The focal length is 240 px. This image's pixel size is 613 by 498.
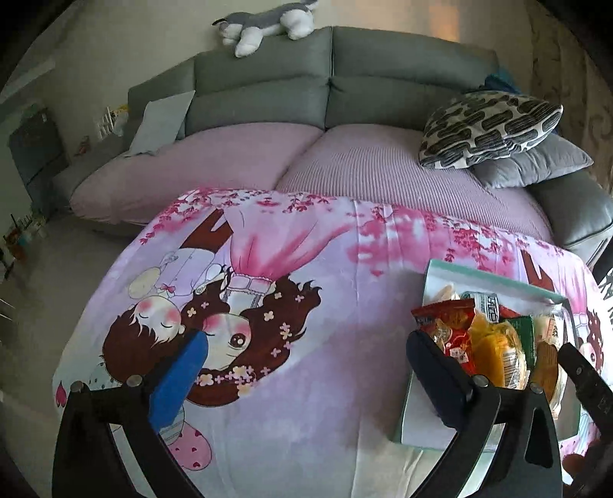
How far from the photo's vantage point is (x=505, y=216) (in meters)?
0.358

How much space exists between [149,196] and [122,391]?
0.803 meters

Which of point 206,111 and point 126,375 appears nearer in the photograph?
point 126,375

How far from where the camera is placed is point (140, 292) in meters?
0.299

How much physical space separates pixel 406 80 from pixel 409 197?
67.2 centimetres

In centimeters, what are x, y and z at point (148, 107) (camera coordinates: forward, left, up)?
(91.2, 91.9, 91.3)

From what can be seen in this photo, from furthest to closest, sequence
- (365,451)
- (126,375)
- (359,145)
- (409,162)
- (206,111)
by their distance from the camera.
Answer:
(206,111), (359,145), (409,162), (126,375), (365,451)

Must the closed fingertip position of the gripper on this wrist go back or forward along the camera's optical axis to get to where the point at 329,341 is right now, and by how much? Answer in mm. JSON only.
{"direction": "forward", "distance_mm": 119}

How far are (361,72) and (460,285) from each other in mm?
926

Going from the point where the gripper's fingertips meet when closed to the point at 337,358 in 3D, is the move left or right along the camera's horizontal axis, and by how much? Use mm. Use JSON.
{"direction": "right", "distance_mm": 34}

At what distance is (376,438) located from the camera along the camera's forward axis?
17.4 cm

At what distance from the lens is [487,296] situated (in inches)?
9.08

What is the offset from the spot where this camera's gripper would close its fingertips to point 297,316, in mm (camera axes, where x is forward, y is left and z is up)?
(144, 9, -27)

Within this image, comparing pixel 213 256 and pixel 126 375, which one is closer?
pixel 126 375

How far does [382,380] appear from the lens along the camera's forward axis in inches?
8.40

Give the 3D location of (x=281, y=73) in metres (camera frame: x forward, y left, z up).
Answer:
(0.782, 0.106, 0.839)

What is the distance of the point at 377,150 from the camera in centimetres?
55.2

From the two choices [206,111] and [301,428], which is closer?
[301,428]

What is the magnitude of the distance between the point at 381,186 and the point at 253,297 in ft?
1.110

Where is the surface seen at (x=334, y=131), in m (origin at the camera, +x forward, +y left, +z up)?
(0.750, -0.104, 0.479)

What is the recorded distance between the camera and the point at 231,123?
0.908 metres

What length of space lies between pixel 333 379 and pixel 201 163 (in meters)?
0.716

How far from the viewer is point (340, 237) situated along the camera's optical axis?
0.353 m

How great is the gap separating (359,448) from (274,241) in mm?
301

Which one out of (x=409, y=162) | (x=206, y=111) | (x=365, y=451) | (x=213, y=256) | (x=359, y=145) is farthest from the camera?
(x=206, y=111)

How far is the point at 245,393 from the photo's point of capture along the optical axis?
217mm

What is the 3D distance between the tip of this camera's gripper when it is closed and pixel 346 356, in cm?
13.2
